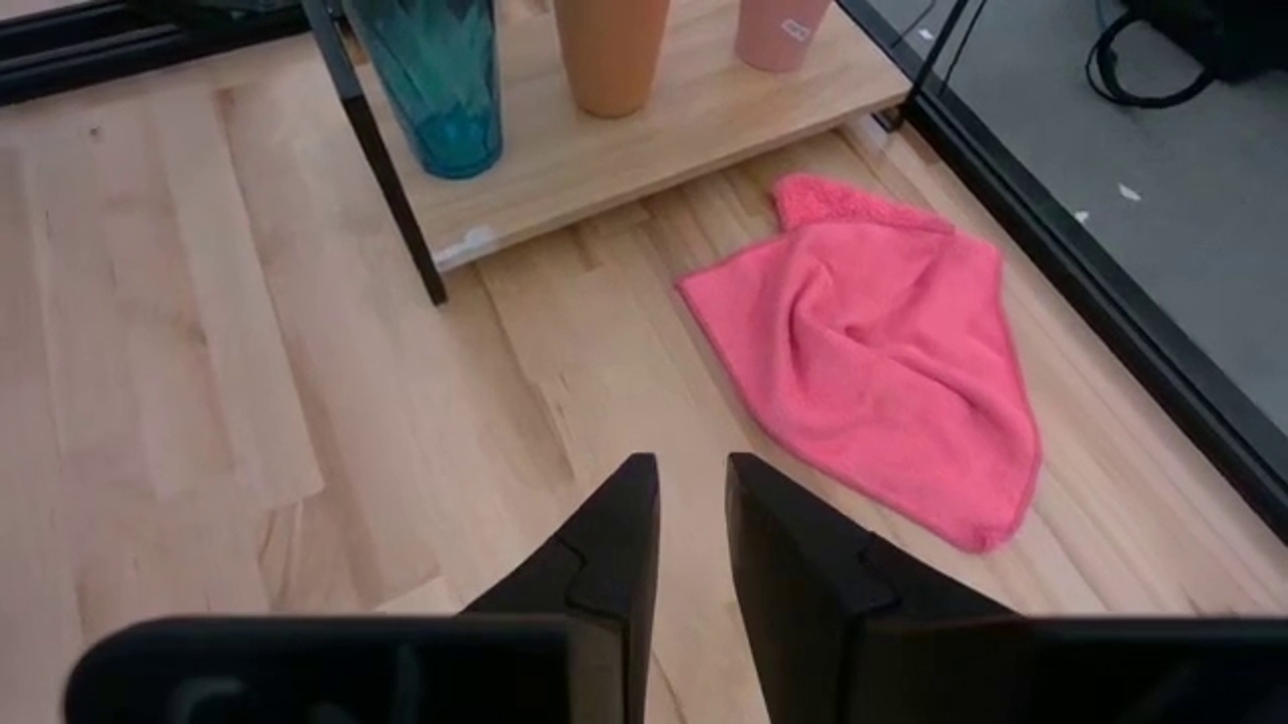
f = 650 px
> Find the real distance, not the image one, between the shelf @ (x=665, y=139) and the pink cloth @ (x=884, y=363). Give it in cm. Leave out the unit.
22.3
